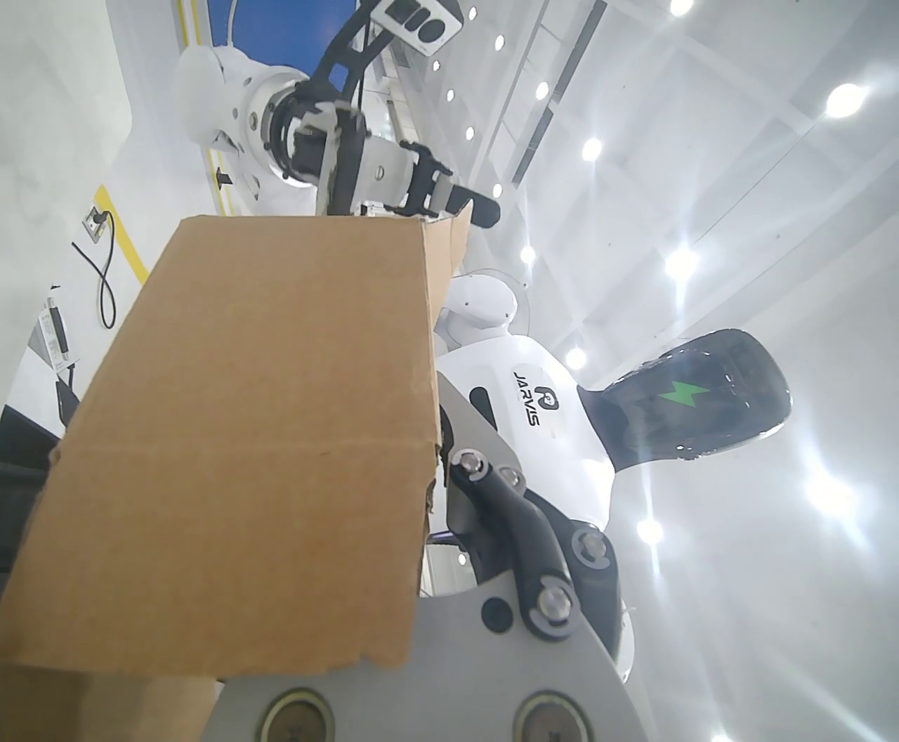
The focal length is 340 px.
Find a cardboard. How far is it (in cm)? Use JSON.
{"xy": [229, 513], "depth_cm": 5.4}
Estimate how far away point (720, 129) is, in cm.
308.3
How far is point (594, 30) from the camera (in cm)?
377.2
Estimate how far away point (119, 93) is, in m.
0.398
